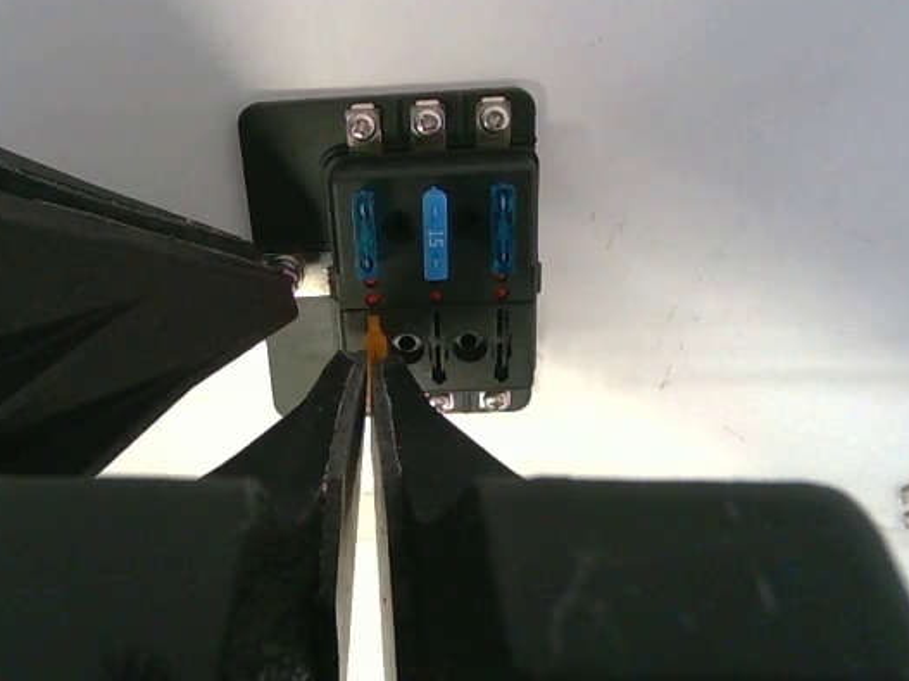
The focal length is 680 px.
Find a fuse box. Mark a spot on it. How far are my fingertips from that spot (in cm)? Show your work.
Where the fingertips would meet: pixel (353, 367), depth ≈ 14.9 cm
Fuse box: pixel (425, 256), depth ≈ 15.7 cm
Ahead = object depth − fingertip depth = 15.7 − 14.9 = 0.8 cm
Right of the fingertips ≈ 1.6 cm
Down from the fingertips ≈ -2.5 cm
Distance = √(ahead² + right² + down²) = √(0.8² + 1.6² + (-2.5)²) = 3.1 cm
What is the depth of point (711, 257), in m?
0.17
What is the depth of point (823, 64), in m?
0.15
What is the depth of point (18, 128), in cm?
17.4
